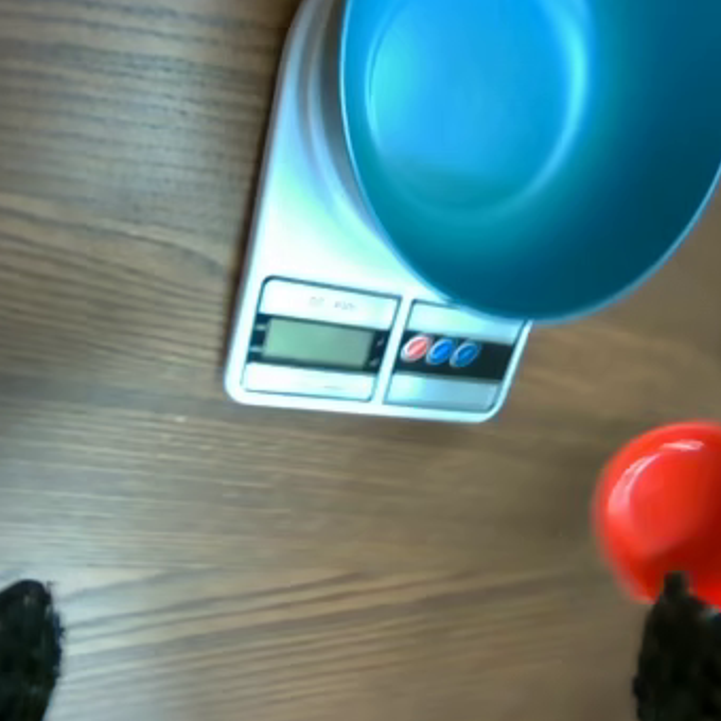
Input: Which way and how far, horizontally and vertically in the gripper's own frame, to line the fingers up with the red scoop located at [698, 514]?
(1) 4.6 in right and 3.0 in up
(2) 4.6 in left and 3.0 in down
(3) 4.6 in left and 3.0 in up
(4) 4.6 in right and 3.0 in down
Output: (4)
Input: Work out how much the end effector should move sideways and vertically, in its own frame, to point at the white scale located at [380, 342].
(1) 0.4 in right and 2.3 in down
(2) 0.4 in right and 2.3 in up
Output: (1)
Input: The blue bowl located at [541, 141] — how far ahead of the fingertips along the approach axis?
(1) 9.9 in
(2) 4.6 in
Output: (1)
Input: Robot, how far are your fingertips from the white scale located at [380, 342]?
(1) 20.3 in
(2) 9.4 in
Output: (2)
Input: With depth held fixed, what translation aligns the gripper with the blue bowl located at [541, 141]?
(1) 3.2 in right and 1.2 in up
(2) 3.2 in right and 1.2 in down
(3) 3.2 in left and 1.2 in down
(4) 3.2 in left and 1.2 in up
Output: (1)
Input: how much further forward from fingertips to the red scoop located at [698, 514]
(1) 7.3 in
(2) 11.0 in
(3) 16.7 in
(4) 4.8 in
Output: (4)
